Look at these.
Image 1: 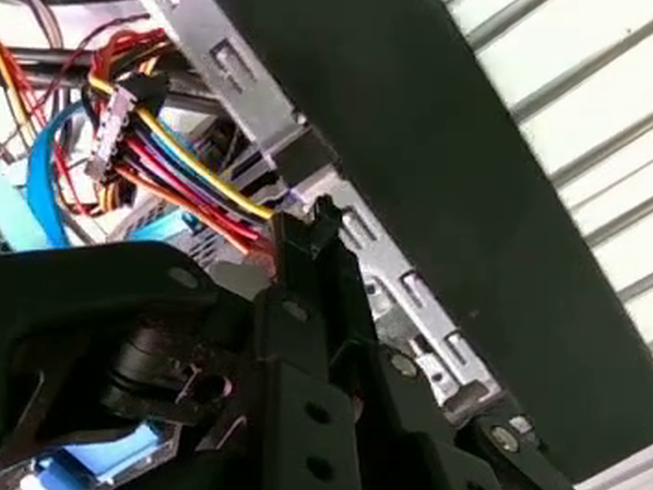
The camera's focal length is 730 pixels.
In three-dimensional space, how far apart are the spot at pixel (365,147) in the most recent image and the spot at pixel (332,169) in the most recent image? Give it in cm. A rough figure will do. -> Somewhere around 1 cm.
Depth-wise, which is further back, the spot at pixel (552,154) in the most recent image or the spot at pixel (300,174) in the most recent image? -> Looks like the spot at pixel (552,154) in the most recent image.
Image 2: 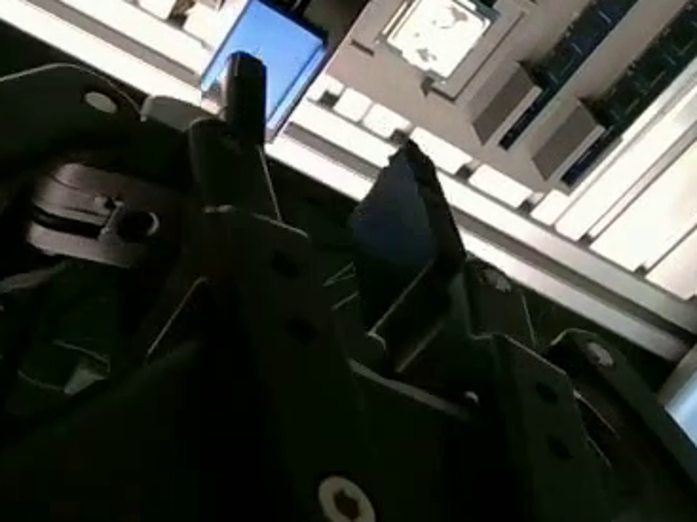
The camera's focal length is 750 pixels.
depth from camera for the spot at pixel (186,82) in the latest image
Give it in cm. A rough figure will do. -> Close to 34 cm.
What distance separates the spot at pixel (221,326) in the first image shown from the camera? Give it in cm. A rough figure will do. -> Around 11 cm.
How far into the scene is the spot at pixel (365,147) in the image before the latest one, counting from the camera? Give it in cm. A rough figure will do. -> Looks like 17 cm.
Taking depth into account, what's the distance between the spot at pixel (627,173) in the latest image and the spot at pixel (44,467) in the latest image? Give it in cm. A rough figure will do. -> It comes to 37 cm.
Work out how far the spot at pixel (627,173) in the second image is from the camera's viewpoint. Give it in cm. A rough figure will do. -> The depth is 39 cm.
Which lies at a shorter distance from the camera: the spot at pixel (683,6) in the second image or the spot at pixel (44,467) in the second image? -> The closer one is the spot at pixel (44,467) in the second image.
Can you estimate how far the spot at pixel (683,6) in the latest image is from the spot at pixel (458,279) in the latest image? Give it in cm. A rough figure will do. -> About 26 cm.
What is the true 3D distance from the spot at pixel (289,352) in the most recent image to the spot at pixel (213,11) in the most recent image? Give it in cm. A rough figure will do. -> About 27 cm, straight-line.
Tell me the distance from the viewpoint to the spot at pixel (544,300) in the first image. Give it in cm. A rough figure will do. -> It's about 19 cm away.
